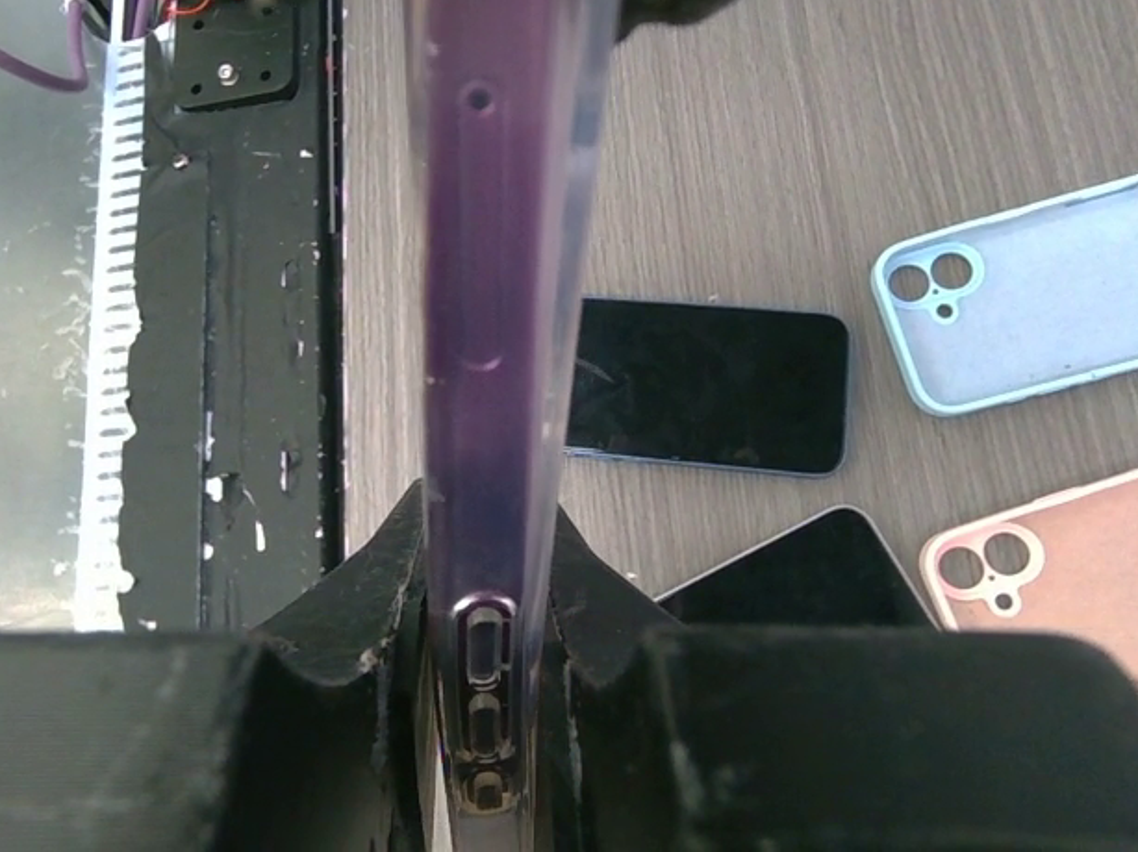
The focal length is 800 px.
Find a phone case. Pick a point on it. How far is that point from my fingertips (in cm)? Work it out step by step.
Where the fingertips would meet: at (484, 500), depth: about 14.9 cm
Phone case: at (1116, 278), depth: about 32.2 cm
Ahead = object depth - fingertip depth = 32.2 - 14.9 = 17.3 cm
Right of the fingertips: about 25.3 cm
Down from the fingertips: about -7.0 cm
Distance = sqrt(ahead^2 + right^2 + down^2) = sqrt(17.3^2 + 25.3^2 + (-7.0)^2) = 31.4 cm
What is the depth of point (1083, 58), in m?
0.346
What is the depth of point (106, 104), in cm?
44.6
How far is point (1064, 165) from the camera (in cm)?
33.8
